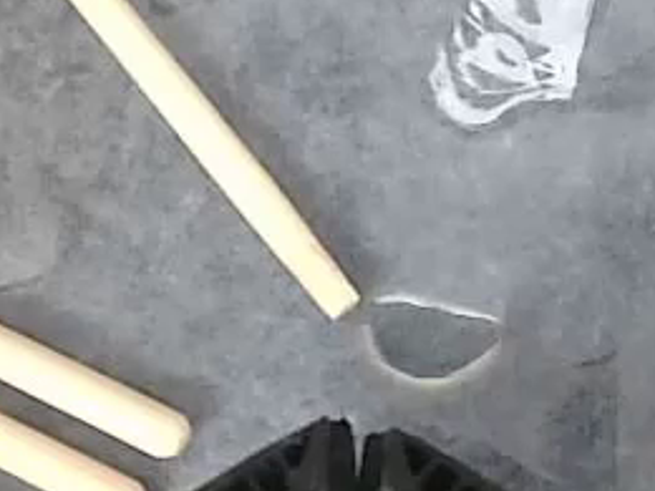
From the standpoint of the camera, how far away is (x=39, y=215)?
0.482 feet

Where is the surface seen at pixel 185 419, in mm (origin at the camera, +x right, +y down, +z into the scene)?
(-17, 21, 138)

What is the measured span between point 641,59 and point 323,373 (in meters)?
0.055

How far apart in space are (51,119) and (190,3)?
0.023 m

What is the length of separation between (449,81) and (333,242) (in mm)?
25

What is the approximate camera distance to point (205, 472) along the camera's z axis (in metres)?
0.139

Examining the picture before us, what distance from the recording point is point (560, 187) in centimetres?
13.7

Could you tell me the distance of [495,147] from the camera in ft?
0.456

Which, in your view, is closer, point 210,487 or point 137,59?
point 210,487

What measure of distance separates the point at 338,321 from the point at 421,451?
2.4 cm

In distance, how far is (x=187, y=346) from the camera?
14.1 centimetres

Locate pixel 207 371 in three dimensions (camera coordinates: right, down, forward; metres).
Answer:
(-0.015, 0.015, 0.141)

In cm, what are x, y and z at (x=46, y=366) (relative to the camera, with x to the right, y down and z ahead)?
(-3.4, 1.5, 14.1)

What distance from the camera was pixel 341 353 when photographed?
13.8cm

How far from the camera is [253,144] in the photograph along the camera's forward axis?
5.67 inches

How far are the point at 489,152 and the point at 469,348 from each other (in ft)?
0.080

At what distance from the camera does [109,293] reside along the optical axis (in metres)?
0.144

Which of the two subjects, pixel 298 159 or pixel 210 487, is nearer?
pixel 210 487

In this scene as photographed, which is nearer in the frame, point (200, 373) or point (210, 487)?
point (210, 487)

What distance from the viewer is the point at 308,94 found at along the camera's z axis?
14.4cm
